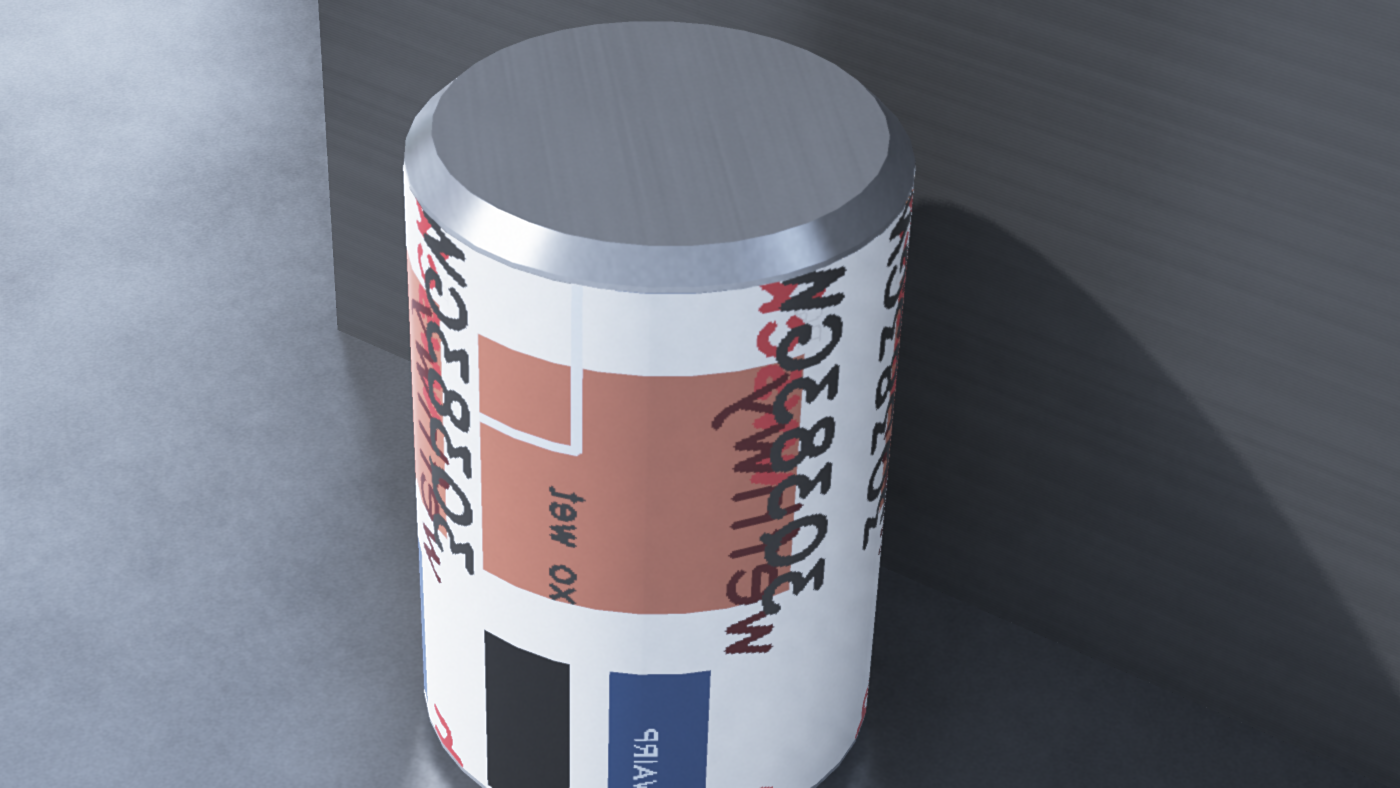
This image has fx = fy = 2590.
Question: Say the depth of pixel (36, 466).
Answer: 48.4 cm.

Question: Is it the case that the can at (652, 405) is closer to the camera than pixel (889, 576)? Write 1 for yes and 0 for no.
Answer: 1

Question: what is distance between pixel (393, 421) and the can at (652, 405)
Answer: 15.3 cm.

